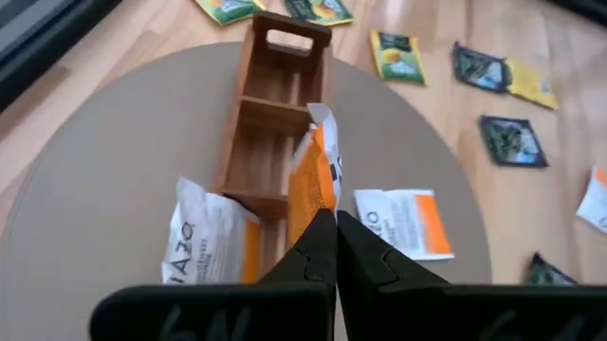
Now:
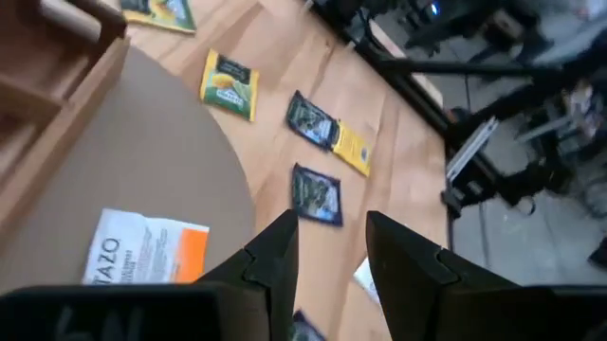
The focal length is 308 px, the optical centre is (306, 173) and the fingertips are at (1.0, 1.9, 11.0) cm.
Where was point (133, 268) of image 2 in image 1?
[394, 233]
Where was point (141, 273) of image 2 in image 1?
[401, 236]
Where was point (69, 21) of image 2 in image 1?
[287, 47]
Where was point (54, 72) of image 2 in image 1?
[283, 93]
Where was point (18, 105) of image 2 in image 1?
[282, 122]
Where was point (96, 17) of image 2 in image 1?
[308, 36]
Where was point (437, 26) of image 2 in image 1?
out of view
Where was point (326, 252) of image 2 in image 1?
[541, 195]
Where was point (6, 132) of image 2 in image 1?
[278, 146]
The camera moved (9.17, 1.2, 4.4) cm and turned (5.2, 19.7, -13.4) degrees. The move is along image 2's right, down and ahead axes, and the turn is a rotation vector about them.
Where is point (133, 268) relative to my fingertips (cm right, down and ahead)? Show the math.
Same point in image 1: (394, 233)
Lens distortion: small
With the camera's turn undone = (394, 233) rotated by (-5.2, -19.7, 13.4) degrees = (268, 267)
Disparity in x = 268 - 133 = 135 px
Pixels from centre = 268 - 306 = -38 px
Depth = (focal length * move right - pixels from centre * move ahead) / disparity = (308 * 9.17 - (-38) * 4.4) / 135 = (2824.36 - (-167.2)) / 135 = 2991.56 / 135 = 22.2 cm
Right of the camera = (x - centre x) * depth / focal length = (133 - 306) * 22.2 / 308 = -12.5 cm
Down from the camera = (y - centre y) * depth / focal length = (268 - 173) * 22.2 / 308 = 6.8 cm
Offset = (right, down, depth) - fingertips = (-12.5, 6.8, 22.2) - (1.0, 1.9, 11.0) = (-13.5, 4.9, 11.2) cm
Between the fingers? no
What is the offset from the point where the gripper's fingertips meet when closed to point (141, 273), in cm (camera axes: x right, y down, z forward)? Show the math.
Same point in image 1: (401, 236)
Lens distortion: small
With the camera's turn undone = (401, 236) rotated by (-5.2, -19.7, 13.4) degrees = (274, 271)
Disparity in x = 274 - 141 = 133 px
Pixels from centre = 274 - 306 = -32 px
Depth = (focal length * move right - pixels from centre * move ahead) / disparity = (308 * 9.17 - (-32) * 4.4) / 133 = (2824.36 - (-140.8)) / 133 = 2965.16 / 133 = 22.3 cm
Right of the camera = (x - centre x) * depth / focal length = (141 - 306) * 22.3 / 308 = -11.9 cm
Down from the camera = (y - centre y) * depth / focal length = (273 - 173) * 22.3 / 308 = 7.2 cm
Offset = (right, down, depth) - fingertips = (-11.9, 7.2, 22.3) - (1.0, 1.9, 11.0) = (-12.9, 5.3, 11.3) cm
Between the fingers? no
